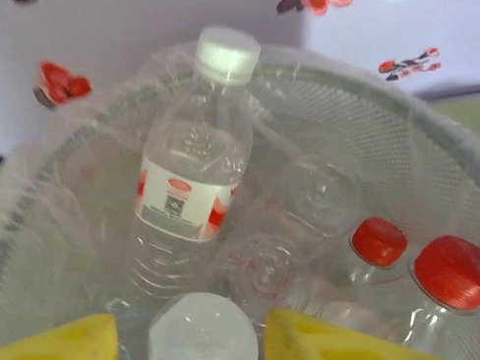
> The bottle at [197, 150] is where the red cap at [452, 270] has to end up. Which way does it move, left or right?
left
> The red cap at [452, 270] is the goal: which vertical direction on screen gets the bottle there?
down
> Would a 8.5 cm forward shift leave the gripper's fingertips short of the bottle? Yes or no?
yes
